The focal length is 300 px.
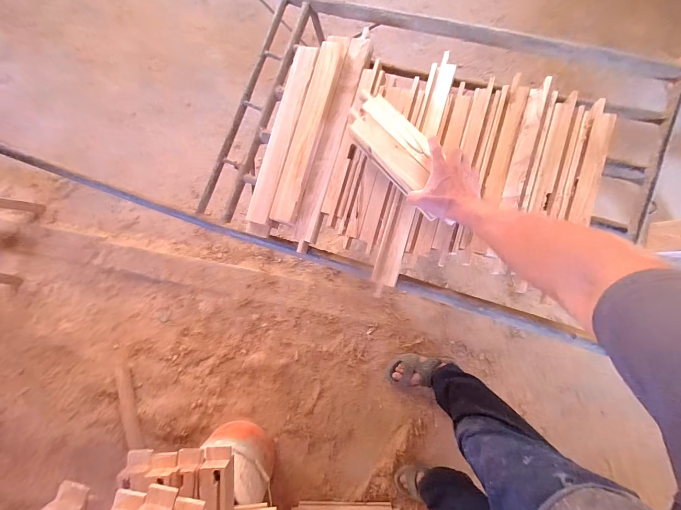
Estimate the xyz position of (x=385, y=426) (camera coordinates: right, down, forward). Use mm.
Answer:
(175, 664, 1156)

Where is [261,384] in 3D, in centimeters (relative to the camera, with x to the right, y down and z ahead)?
(-31.4, 51.3, 118.6)

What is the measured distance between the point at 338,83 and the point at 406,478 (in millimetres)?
1331

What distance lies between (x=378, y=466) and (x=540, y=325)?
0.912m

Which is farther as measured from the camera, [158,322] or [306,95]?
[158,322]

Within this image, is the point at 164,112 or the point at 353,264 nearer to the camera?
the point at 353,264

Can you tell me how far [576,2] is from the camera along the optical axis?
1291mm

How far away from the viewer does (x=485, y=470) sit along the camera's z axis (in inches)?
21.20

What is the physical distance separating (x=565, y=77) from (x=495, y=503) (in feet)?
4.490

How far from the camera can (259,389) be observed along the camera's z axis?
119.3 cm

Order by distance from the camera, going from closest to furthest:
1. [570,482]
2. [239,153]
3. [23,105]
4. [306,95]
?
1. [570,482]
2. [306,95]
3. [239,153]
4. [23,105]

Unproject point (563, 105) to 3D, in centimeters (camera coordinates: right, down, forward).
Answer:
(42.6, -28.6, 57.3)

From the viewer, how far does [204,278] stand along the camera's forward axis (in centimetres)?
125.1

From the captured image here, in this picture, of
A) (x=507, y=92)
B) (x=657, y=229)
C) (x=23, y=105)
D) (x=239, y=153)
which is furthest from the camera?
(x=23, y=105)

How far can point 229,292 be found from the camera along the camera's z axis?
1.201 metres

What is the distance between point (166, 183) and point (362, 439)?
1325 millimetres

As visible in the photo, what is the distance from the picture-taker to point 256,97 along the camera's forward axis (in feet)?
2.589

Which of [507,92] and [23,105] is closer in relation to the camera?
[507,92]

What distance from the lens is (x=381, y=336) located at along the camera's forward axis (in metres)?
1.163

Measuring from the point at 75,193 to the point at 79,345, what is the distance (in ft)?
2.202

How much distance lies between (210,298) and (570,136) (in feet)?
4.088

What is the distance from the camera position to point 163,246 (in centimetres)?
132.8

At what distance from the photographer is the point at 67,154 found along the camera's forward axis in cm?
125.4
